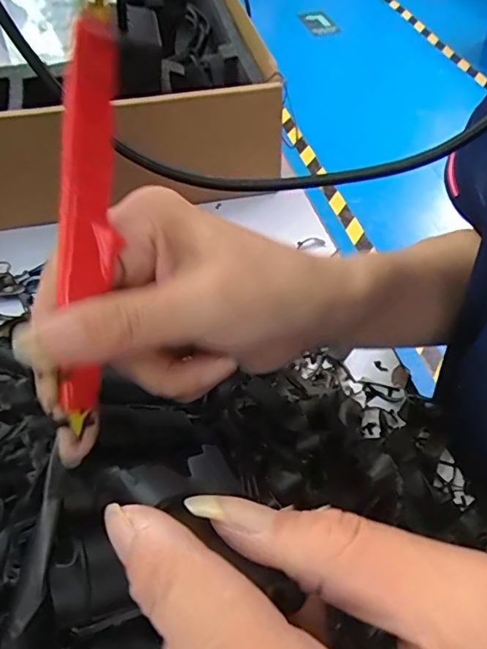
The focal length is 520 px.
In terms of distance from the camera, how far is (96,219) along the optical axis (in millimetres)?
170

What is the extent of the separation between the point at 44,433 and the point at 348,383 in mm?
170

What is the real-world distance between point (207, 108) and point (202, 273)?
26.4 centimetres

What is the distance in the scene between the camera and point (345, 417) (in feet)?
0.953

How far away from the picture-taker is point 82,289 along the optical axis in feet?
0.558

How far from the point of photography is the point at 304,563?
0.094 meters

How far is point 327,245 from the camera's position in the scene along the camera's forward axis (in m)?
0.408

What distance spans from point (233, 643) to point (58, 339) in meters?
0.110

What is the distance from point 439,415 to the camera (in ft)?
0.936

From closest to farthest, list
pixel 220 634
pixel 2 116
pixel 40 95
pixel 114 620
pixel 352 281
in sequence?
pixel 220 634
pixel 114 620
pixel 352 281
pixel 2 116
pixel 40 95

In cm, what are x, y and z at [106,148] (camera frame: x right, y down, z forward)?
(-4.1, -5.2, 16.9)

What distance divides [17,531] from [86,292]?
0.312 ft

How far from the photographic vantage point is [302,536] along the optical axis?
0.096 m

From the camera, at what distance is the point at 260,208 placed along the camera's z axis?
17.75 inches

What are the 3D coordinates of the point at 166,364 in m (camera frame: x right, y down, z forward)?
(-0.027, 0.015, 0.185)

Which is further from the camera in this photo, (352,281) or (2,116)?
(2,116)

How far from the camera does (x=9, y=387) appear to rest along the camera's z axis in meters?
0.262

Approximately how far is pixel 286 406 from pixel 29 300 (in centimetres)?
21.7

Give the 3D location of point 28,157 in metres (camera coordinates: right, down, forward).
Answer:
(-0.156, -0.120, 0.415)

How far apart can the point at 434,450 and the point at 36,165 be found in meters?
0.353

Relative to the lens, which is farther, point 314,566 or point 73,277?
point 73,277

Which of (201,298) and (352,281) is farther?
(352,281)

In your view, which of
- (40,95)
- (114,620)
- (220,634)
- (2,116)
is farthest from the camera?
(40,95)
